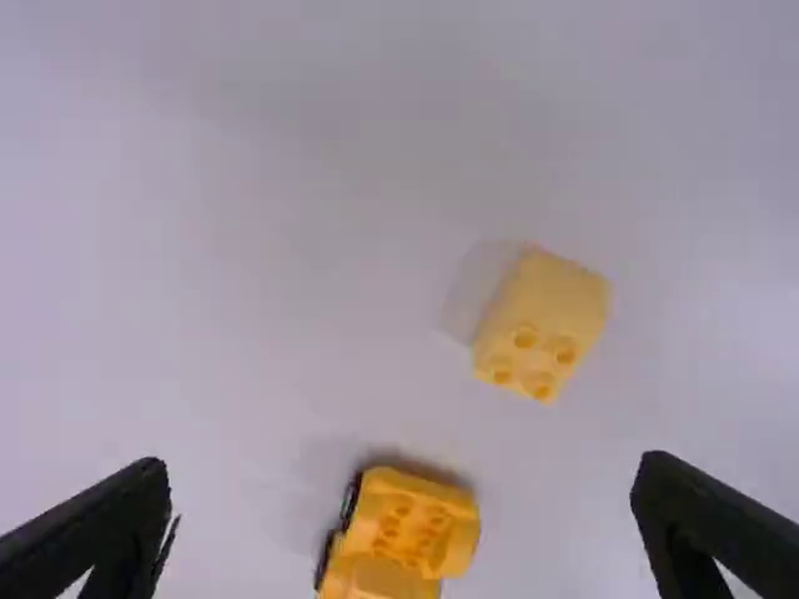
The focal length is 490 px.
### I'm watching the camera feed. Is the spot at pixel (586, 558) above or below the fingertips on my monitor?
In the shot, the spot at pixel (586, 558) is below the fingertips.

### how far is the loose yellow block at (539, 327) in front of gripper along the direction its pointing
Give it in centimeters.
About 7.7 centimeters, forward only.

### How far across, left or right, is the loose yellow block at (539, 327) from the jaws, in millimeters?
Best guess: 46 millimeters to the right.

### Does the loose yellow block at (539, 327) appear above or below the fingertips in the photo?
In the photo, the loose yellow block at (539, 327) is above the fingertips.

